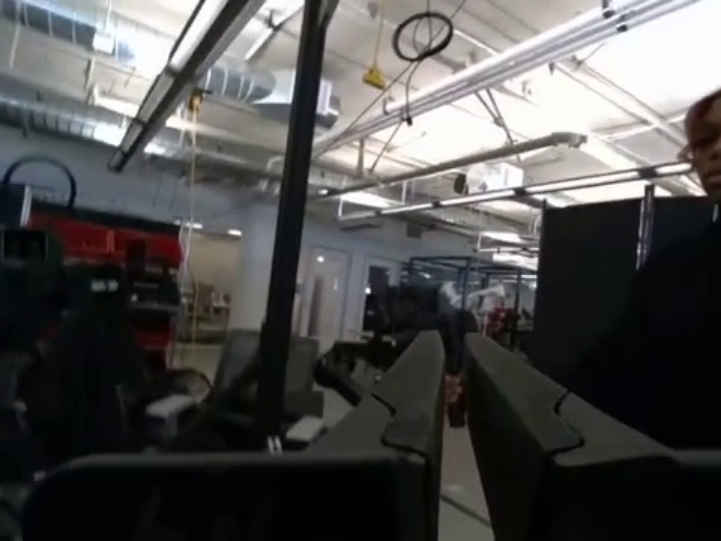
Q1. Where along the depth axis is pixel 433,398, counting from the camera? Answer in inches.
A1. About 2.9 in.

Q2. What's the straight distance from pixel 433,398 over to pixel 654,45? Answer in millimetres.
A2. approx 4177 mm

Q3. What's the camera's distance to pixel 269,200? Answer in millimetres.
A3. Approximately 5779 mm.

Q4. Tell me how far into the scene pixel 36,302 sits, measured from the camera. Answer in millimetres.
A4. The camera is 570 mm from pixel 36,302.

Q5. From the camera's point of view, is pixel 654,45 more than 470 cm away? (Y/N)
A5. N

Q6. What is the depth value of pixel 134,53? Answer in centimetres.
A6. Roughly 386.9 cm.

